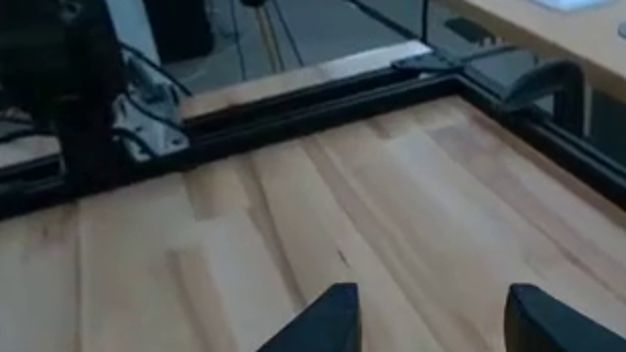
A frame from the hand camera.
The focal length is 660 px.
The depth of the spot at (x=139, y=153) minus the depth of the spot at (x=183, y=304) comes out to 6.8 in.
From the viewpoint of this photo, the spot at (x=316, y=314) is 3.6 in away.
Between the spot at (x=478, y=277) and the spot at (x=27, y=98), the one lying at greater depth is the spot at (x=27, y=98).
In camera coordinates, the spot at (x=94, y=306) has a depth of 18.8 in.
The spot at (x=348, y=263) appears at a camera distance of 18.5 in.
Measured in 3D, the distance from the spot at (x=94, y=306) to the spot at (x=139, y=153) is 7.6 in.
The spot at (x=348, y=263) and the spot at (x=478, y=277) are 3.7 in apart.
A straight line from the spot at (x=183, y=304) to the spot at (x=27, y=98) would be 9.5 in long.
